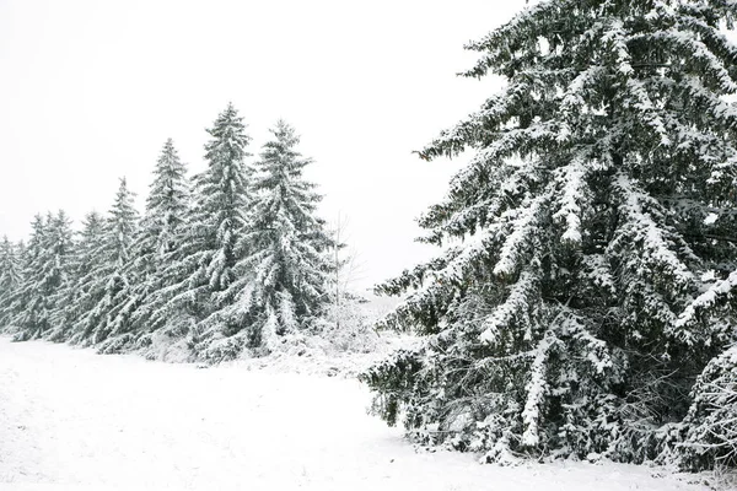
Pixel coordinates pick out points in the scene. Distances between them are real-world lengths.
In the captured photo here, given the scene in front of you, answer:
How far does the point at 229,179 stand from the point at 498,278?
21899 mm

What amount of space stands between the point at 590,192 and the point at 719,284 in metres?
2.52

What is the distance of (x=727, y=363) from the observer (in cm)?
569

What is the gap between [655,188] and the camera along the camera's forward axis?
325 inches

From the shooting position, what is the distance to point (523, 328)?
7.54 m

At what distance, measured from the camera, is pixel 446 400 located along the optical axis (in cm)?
912

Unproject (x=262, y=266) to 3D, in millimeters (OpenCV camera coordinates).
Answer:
(-5335, 1079, 22625)

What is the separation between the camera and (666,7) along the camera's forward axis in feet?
25.5

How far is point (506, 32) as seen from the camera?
29.0 ft

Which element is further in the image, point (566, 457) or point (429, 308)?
point (429, 308)

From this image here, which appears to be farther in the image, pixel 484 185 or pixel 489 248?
pixel 484 185

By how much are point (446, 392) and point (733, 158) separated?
6160 millimetres

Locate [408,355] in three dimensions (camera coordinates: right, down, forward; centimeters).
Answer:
(79, 217, 890)

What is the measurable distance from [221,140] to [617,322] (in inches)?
943

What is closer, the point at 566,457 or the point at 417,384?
the point at 566,457

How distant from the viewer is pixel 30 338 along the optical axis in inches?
1826

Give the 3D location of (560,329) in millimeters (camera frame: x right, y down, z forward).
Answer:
(3331, 1458, 7809)

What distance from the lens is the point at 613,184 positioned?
7.65m

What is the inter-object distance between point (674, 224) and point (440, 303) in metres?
4.33

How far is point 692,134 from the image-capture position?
23.0 ft

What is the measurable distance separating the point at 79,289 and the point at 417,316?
37848 mm
